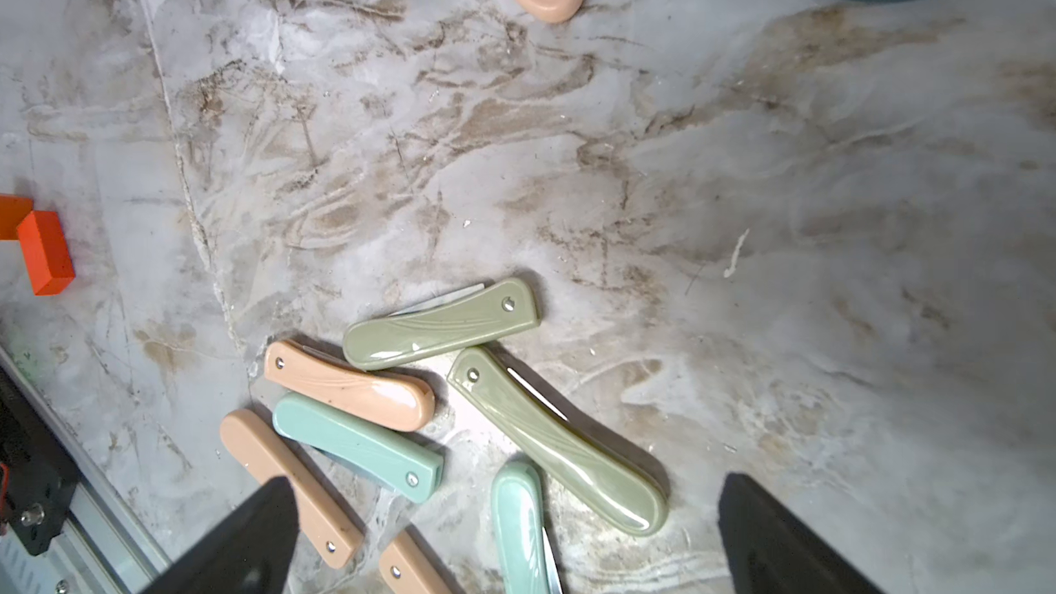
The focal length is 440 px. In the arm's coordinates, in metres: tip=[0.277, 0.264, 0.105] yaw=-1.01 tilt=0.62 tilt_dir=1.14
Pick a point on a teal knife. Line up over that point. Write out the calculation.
Teal knife: at (520, 537)
Going straight down, the gripper lands at: (591, 395)
Gap right in the picture: about -0.028 m
Gap up in the picture: about -0.054 m
Picture right, in the arm's axes = (cos(yaw), sin(yaw)) = (cos(-1.01), sin(-1.01)) = (0.532, -0.847)
Picture up, in the arm's axes = (-sin(yaw), cos(yaw)) = (0.847, 0.532)
Move = gap right * picture right + gap up * picture up = -0.028 * (0.532, -0.847) + (-0.054) * (0.847, 0.532) = (-0.061, -0.005) m
Goal = tip + move = (0.277, 0.264) + (-0.061, -0.005) = (0.216, 0.259) m
Length of the move = sqrt((-0.061)^2 + (-0.005)^2) = 0.061 m
Already lined up (within 0.02 m)? 0.061 >= 0.02, so no
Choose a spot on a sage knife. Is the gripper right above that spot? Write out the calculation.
Sage knife: at (557, 443)
Going straight down, the gripper lands at: (591, 395)
Gap right in the picture: about -0.011 m
Gap up in the picture: about -0.016 m
Picture right, in the arm's axes = (cos(yaw), sin(yaw)) = (cos(-1.01), sin(-1.01)) = (0.532, -0.847)
Picture up, in the arm's axes = (-sin(yaw), cos(yaw)) = (0.847, 0.532)
Move = gap right * picture right + gap up * picture up = -0.011 * (0.532, -0.847) + (-0.016) * (0.847, 0.532) = (-0.019, 0.001) m
Goal = tip + move = (0.277, 0.264) + (-0.019, 0.001) = (0.258, 0.265) m
Length of the move = sqrt((-0.019)^2 + 0.001^2) = 0.019 m
Lined up (within 0.02 m)? 0.019 < 0.02, so yes
